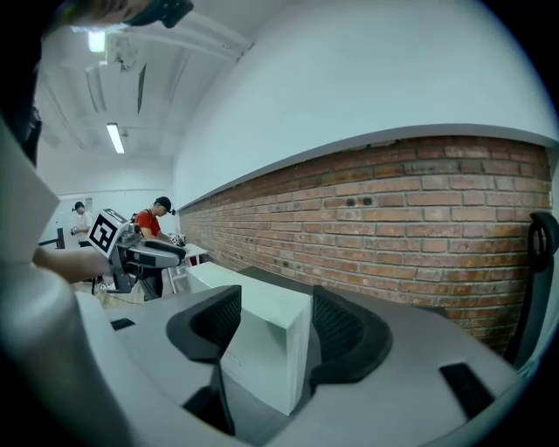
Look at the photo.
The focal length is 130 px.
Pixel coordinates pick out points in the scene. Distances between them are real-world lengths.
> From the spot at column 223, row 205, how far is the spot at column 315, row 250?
107.2 centimeters
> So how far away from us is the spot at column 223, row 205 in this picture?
134.4 centimeters
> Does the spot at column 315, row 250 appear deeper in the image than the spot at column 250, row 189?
No
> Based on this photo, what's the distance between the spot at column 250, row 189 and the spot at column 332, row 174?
63.6 centimeters
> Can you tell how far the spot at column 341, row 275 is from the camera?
58.3 centimeters
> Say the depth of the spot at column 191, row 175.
168.0 centimeters
